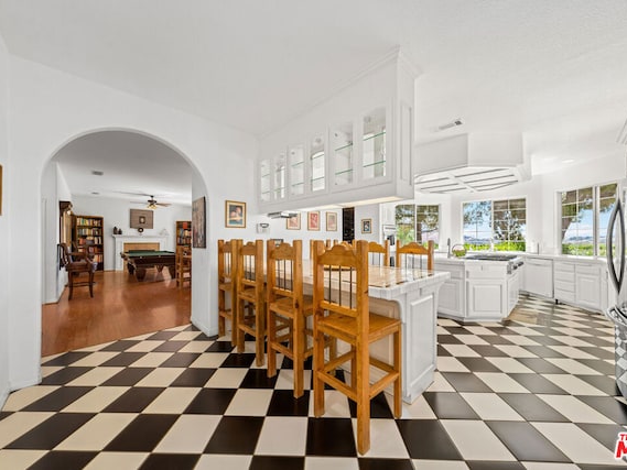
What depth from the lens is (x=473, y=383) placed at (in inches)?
81.2

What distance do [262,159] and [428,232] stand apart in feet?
15.0

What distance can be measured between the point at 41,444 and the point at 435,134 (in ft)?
14.6

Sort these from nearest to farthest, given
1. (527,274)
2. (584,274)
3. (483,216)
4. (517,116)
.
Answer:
1. (517,116)
2. (584,274)
3. (527,274)
4. (483,216)

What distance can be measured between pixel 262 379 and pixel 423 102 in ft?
9.96

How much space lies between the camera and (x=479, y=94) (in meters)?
2.56

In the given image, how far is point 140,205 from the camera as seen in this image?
9482 mm

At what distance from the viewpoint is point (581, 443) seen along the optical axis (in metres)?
1.49

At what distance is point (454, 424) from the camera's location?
1.64 meters

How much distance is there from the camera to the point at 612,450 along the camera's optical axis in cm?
144

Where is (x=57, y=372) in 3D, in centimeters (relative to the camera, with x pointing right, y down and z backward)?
(-215, 116, -225)

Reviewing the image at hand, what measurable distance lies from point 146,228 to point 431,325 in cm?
1024

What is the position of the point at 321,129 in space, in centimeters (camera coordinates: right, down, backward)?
(8, -108, -271)

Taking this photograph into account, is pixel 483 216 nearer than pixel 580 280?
No

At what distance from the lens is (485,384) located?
205cm

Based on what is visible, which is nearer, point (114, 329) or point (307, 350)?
point (307, 350)

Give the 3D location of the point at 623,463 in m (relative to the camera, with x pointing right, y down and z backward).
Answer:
(1.59, 1.18, -1.36)

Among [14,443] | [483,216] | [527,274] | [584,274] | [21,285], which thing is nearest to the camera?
[14,443]

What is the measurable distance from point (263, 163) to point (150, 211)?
8.10 metres

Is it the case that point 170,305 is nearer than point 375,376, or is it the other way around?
point 375,376

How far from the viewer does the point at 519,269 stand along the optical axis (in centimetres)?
449

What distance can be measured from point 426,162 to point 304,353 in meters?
3.08

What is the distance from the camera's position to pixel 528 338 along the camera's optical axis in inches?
116
